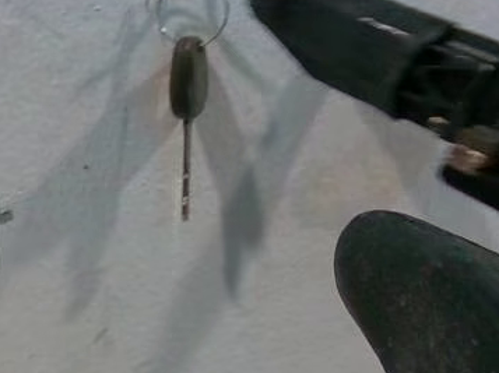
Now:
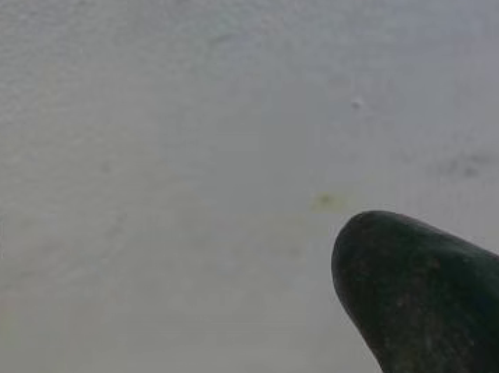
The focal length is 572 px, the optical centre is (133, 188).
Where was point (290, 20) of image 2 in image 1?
[192, 344]
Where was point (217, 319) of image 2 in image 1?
out of view
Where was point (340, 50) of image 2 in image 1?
[237, 358]
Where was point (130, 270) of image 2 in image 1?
out of view
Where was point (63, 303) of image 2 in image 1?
out of view
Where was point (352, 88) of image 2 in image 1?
out of view
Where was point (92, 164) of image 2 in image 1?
out of view
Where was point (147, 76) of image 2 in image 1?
out of view
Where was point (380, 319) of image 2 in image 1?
on the gripper
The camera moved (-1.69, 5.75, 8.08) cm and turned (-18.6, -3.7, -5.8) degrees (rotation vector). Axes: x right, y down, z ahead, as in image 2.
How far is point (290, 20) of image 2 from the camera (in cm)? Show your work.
Match in image 1: (192, 344)
Lens distortion: small
Without the rotation = (192, 344) rotated by (18.6, 3.7, 5.8) degrees = (221, 162)
Disparity in y = 162 − 20 = 142 px
Pixels from centre = 162 − 188 = -26 px
Depth = (focal length × move down − pixels from centre × move ahead) ÷ disparity = (572 × 5.75 − (-26) × 8.08) ÷ 142 = (3289 − (-210.08)) ÷ 142 = 3499.08 ÷ 142 = 24.6 cm
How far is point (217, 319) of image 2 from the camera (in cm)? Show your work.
Match in image 1: out of view, so can't triangulate
Depth ≈ 37.5 cm
